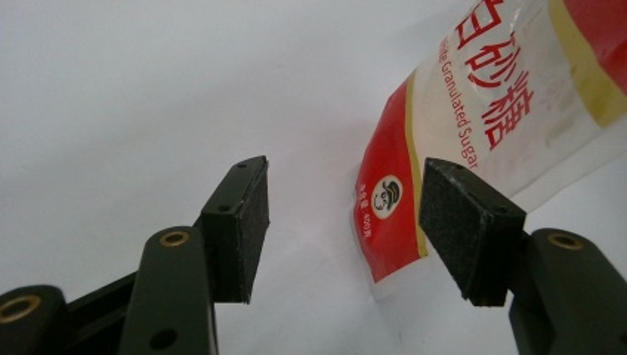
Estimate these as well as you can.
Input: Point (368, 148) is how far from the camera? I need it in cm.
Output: Around 18.4 centimetres
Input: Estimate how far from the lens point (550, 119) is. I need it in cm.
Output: Around 8.7 centimetres
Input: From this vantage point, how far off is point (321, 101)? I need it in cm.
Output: Around 23.7 centimetres
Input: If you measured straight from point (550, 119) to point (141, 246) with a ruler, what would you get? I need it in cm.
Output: Around 17.5 centimetres
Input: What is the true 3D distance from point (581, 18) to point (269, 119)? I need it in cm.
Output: Around 16.7 centimetres
